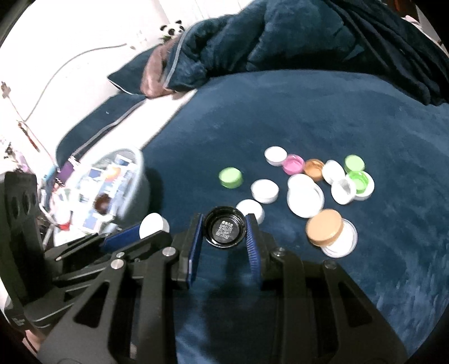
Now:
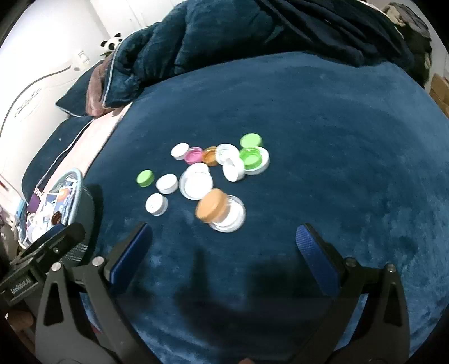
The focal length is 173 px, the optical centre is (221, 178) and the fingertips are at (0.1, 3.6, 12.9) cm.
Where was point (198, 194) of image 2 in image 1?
[306, 211]
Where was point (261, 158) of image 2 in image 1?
[367, 184]
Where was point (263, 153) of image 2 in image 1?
[369, 179]
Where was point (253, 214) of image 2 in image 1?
[362, 243]
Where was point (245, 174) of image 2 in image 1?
[354, 199]
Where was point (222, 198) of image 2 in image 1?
[341, 223]
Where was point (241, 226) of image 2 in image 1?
[348, 253]
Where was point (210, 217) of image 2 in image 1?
[327, 241]
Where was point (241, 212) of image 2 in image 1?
[352, 239]
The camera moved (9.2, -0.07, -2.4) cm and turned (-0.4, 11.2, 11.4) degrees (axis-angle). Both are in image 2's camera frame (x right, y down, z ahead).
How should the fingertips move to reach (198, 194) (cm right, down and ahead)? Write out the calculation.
Match in image 1: (306, 211)
Lens distortion: too large to triangulate
Depth by eye ≈ 21.5 cm
Right of the camera = (x − centre x) × depth ÷ focal length = (198 − 221) × 21.5 ÷ 173 = -2.9 cm
Down from the camera = (y − centre y) × depth ÷ focal length = (194 − 178) × 21.5 ÷ 173 = 2.0 cm
From the fingertips = (right, down, depth) − fingertips = (-2.9, 2.0, 21.5) − (0.1, 3.6, 12.9) = (-3.0, -1.6, 8.6) cm
Between the fingers? no
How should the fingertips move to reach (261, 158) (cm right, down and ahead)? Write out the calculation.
Match in image 1: (367, 184)
Lens distortion: too large to triangulate
Depth by eye ≈ 20.6 cm
Right of the camera ≈ 5.0 cm
Down from the camera ≈ -2.5 cm
From the fingertips = (right, down, depth) − fingertips = (5.0, -2.5, 20.6) − (0.1, 3.6, 12.9) = (4.9, -6.1, 7.7) cm
Between the fingers? no
